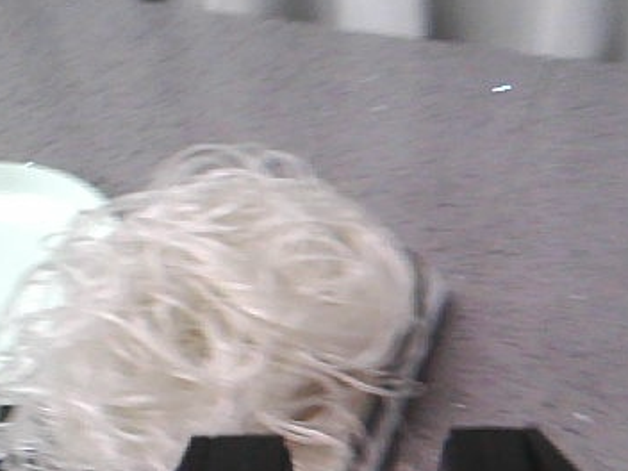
Depth-wise, how much farther is the spot at (x=313, y=33) than the spot at (x=512, y=250), in millimeters? -> 193mm
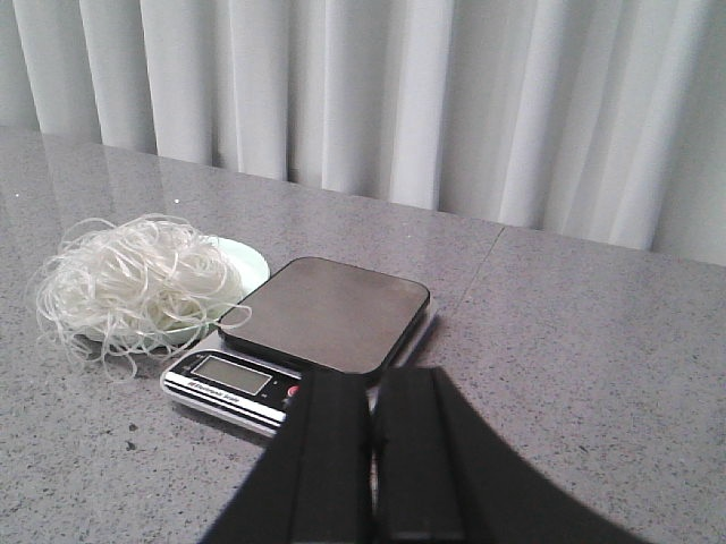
Depth-wise, how much farther is the spot at (x=723, y=314) than the spot at (x=108, y=319), in millimeters? -> 122mm
